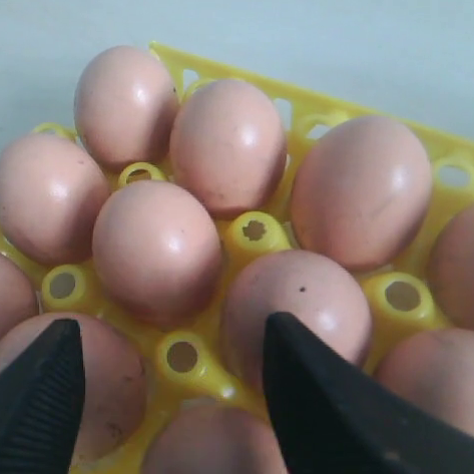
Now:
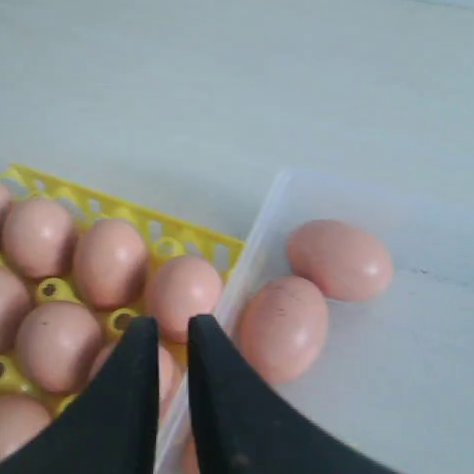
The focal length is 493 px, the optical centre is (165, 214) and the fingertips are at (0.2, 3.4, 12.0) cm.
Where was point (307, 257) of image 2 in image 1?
out of view
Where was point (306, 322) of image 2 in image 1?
out of view
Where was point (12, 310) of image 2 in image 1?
[203, 258]
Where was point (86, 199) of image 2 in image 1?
[272, 98]
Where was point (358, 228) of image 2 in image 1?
out of view
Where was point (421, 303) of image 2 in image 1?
out of view
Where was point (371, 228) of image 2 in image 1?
out of view
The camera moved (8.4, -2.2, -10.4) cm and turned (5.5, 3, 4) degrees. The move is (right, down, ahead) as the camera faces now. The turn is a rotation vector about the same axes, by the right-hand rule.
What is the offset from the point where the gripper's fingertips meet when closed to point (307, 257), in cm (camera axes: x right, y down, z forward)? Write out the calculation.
Same point in image 1: out of view, so can't triangulate
Estimated depth ≈ 27.2 cm
Right of the camera = (x - centre x) · depth / focal length = (307 - 165) · 27.2 / 493 = 7.8 cm
Down from the camera = (y - centre y) · depth / focal length = (257 - 214) · 27.2 / 493 = 2.4 cm
From the fingertips = (right, down, depth) - fingertips = (7.8, 2.4, 27.2) - (0.2, 3.4, 12.0) = (7.6, -1.0, 15.2) cm
If I closed now, would that point be between the fingertips? no
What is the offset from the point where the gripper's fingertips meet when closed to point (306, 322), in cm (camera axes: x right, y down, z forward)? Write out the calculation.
Same point in image 1: out of view, so can't triangulate
Estimated depth ≈ 24.4 cm
Right of the camera = (x - centre x) · depth / focal length = (306 - 165) · 24.4 / 493 = 7.0 cm
Down from the camera = (y - centre y) · depth / focal length = (322 - 214) · 24.4 / 493 = 5.3 cm
From the fingertips = (right, down, depth) - fingertips = (7.0, 5.3, 24.4) - (0.2, 3.4, 12.0) = (6.8, 1.9, 12.4) cm
If I closed now, would that point be between the fingertips? no
